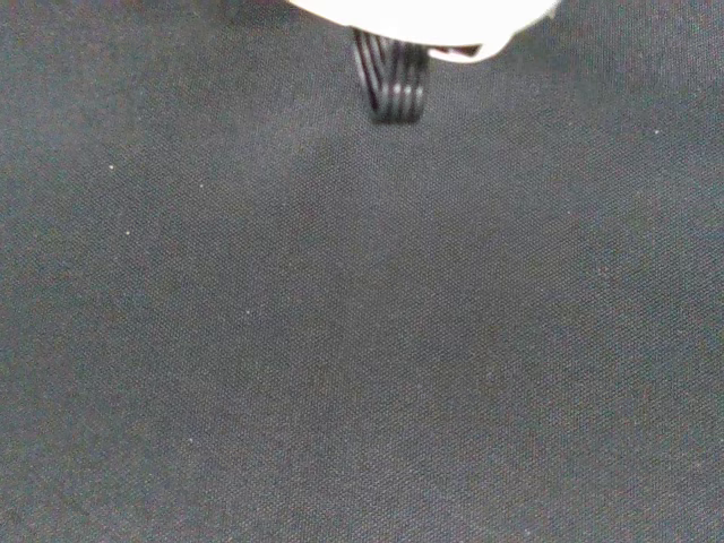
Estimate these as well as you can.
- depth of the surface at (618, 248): 18 centimeters
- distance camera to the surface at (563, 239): 18 centimeters
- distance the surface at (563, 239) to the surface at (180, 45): 12 centimeters
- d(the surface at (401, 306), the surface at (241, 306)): 4 centimeters
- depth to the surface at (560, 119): 19 centimeters
